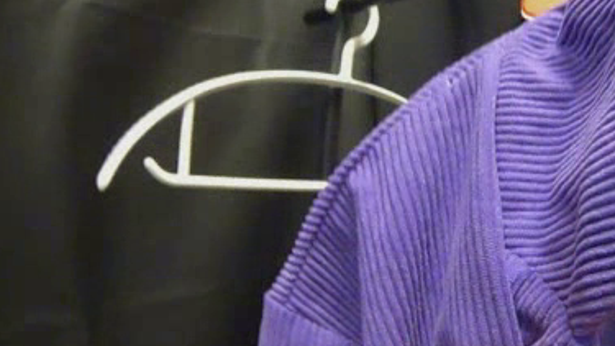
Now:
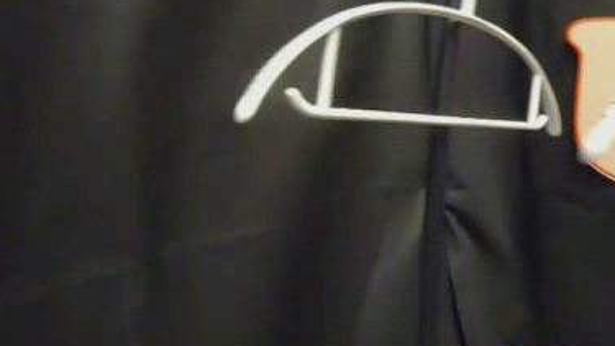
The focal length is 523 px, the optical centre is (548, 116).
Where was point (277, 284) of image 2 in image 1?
[220, 342]
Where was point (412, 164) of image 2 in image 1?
hidden
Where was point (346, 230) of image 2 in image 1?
hidden
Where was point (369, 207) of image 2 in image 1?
hidden
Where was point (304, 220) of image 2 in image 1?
[245, 281]
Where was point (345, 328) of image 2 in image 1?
out of view
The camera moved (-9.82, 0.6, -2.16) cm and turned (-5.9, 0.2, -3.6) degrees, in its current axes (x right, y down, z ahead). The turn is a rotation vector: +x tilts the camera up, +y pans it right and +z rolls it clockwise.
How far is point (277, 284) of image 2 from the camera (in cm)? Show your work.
Same point in image 1: (220, 342)
Lens distortion: too large to triangulate
Depth by eye ≈ 56.0 cm
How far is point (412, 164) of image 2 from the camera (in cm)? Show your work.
Same point in image 1: hidden, so can't triangulate
Depth by eye ≈ 91.8 cm
